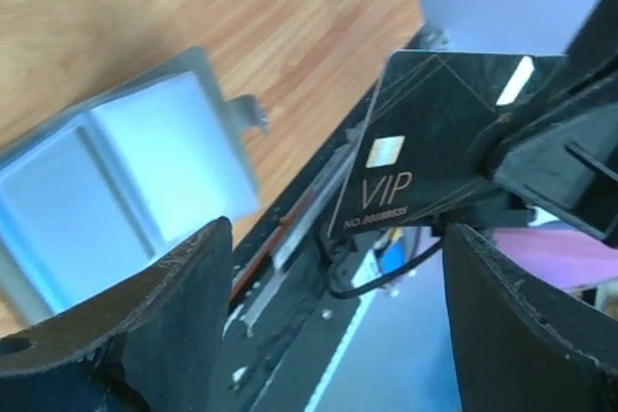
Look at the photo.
Question: How far are you from the thin black plastic card at (423, 151)? Measure from the fingertips. Measure in centimetres.
Answer: 3.4

